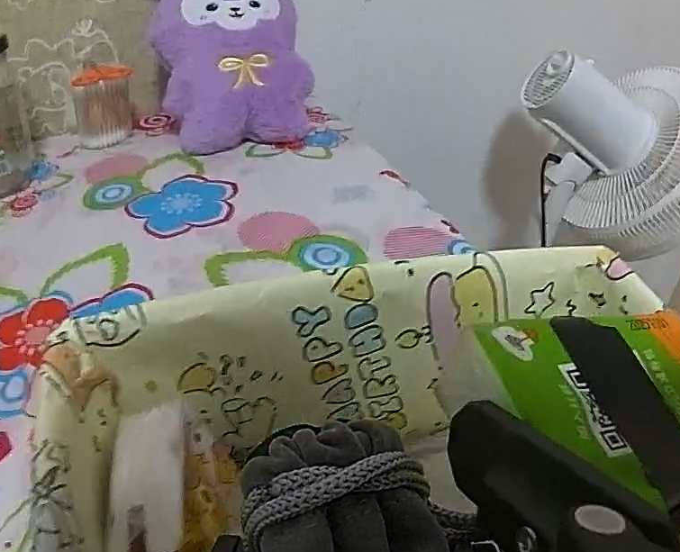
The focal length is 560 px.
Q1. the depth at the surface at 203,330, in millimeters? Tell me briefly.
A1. The camera sees the surface at 203,330 at a depth of 154 mm.

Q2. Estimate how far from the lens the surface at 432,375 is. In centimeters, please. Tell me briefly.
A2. From the viewpoint of this photo, the surface at 432,375 is 19.4 cm away.

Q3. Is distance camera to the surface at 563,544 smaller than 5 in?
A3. Yes.

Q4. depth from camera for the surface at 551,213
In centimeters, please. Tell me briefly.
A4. The estimated depth of the surface at 551,213 from the camera is 68.9 cm.

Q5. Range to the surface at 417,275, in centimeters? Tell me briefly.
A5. The surface at 417,275 appears at a camera distance of 17.2 cm.

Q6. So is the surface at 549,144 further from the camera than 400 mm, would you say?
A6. Yes.

